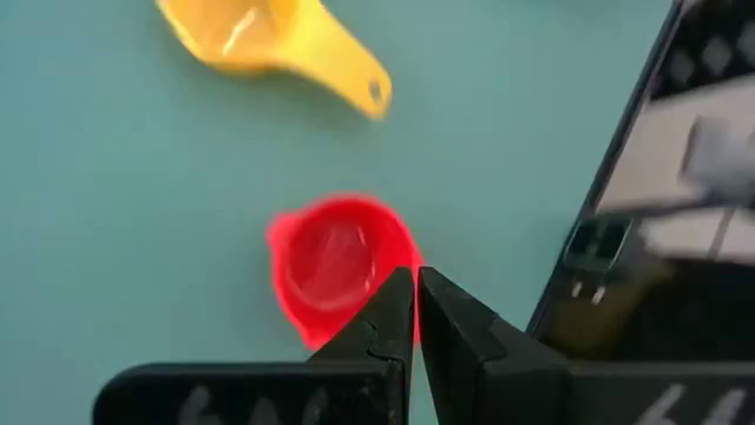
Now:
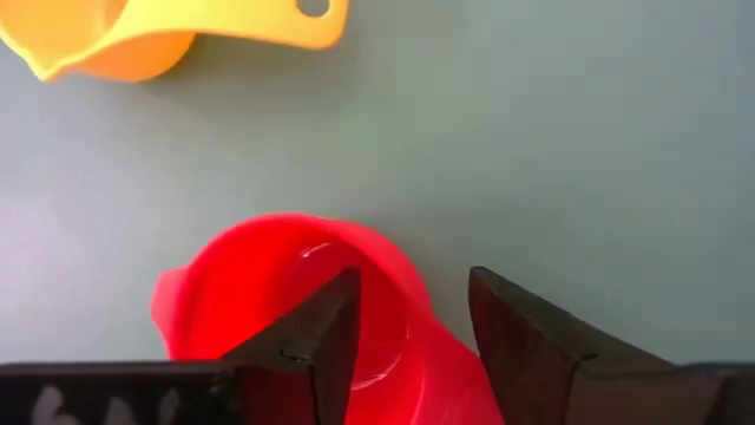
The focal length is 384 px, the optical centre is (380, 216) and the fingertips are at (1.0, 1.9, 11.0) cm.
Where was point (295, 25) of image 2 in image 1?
[368, 100]
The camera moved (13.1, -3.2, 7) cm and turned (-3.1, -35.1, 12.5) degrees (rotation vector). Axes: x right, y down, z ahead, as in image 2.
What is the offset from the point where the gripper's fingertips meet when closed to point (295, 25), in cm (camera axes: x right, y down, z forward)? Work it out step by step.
In image 1: (368, 100)
Lens distortion: small
Without the rotation = (368, 100) rotated by (3.1, 35.1, -12.5) degrees = (596, 31)
Disparity in x = 596 - 295 = 301 px
Pixels from centre = 596 - 380 = 216 px
Depth = (focal length * move right - pixels from centre * move ahead) / disparity = (384 * 13.1 - 216 * 7) / 301 = (5030.4 - 1512) / 301 = 3518.4 / 301 = 11.7 cm
Right of the camera = (x - centre x) * depth / focal length = (295 - 380) * 11.7 / 384 = -2.6 cm
Down from the camera = (y - centre y) * depth / focal length = (25 - 216) * 11.7 / 384 = -5.8 cm
From the fingertips = (right, down, depth) - fingertips = (-2.6, -5.8, 11.7) - (1.0, 1.9, 11.0) = (-3.6, -7.7, 0.7) cm
Between the fingers? no
